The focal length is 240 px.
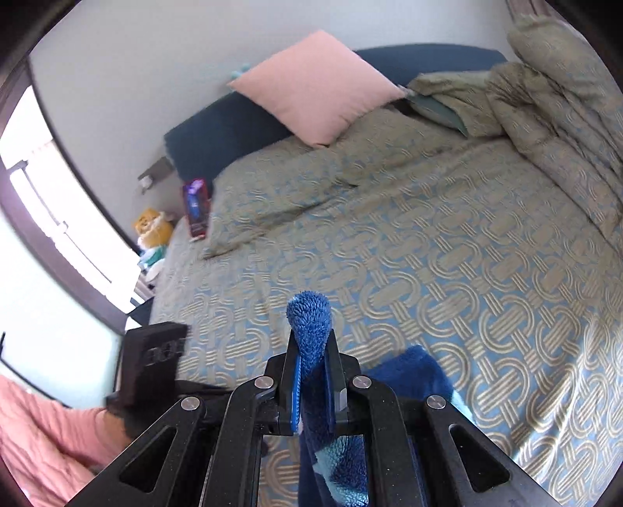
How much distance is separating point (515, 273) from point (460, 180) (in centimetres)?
22.5

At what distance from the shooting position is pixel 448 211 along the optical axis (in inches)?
13.42

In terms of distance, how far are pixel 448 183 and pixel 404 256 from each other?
20.0cm

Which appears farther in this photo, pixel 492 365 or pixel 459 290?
pixel 459 290

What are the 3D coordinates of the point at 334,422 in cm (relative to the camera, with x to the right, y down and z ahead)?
(0.7, 4.9, 6.8)

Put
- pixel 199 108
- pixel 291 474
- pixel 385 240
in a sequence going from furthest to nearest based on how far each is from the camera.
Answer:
1. pixel 199 108
2. pixel 385 240
3. pixel 291 474

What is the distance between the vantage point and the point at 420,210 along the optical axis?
36.3 centimetres

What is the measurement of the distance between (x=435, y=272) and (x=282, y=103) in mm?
603

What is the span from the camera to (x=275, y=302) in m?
0.35

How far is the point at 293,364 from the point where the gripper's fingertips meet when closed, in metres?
0.04

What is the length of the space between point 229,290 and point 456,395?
0.38 meters

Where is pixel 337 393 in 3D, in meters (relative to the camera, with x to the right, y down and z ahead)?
(0.008, 0.041, 0.075)

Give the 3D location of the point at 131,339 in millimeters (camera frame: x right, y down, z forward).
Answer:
(-125, 45, 126)

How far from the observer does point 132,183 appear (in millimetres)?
816

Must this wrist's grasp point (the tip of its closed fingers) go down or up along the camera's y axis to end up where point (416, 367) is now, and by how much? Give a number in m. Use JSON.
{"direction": "down", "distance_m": 0.064}

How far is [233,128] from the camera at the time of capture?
0.67 m

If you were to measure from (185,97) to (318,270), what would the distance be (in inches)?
35.38

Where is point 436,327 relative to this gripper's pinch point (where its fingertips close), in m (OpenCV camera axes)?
(0.140, 0.024, 0.116)

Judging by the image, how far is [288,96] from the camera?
0.55 meters

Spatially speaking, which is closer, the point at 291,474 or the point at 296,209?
the point at 291,474

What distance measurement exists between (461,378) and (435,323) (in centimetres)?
7.3

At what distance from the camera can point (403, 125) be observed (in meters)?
0.49

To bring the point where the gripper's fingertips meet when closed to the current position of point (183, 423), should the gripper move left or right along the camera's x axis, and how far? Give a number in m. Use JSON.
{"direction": "left", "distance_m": 0.040}

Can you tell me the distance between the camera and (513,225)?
27.7 cm

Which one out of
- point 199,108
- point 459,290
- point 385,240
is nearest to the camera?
point 459,290

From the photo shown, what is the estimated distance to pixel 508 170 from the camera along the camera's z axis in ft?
1.14

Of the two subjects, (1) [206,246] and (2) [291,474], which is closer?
(2) [291,474]
